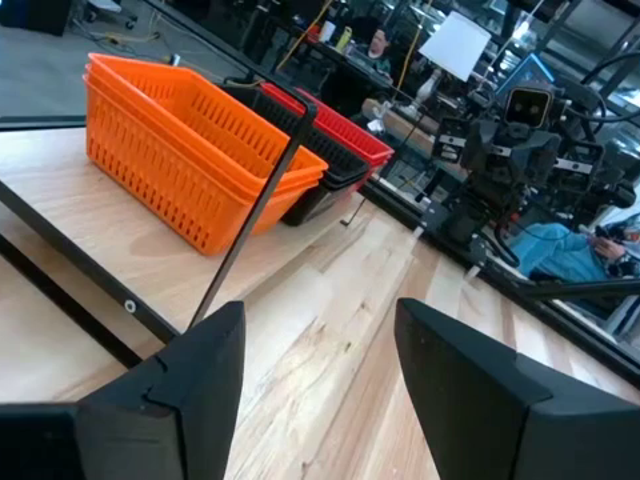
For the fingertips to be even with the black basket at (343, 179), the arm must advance 266 millimeters.
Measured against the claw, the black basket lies right.
